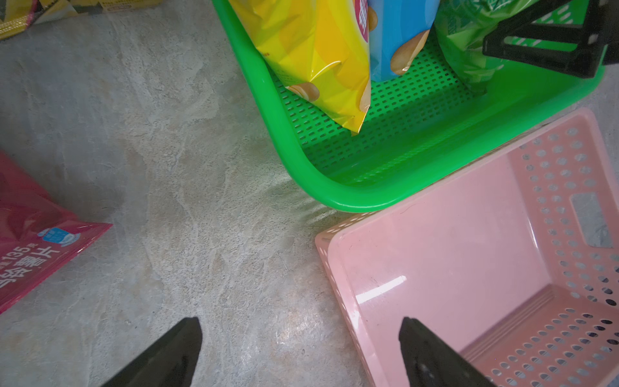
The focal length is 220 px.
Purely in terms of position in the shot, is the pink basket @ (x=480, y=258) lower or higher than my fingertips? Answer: higher
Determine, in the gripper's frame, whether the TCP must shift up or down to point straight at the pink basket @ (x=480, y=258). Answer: down
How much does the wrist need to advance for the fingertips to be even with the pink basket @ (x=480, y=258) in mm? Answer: 163 millimetres
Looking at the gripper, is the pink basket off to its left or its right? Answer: right
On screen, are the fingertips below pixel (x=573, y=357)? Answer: no
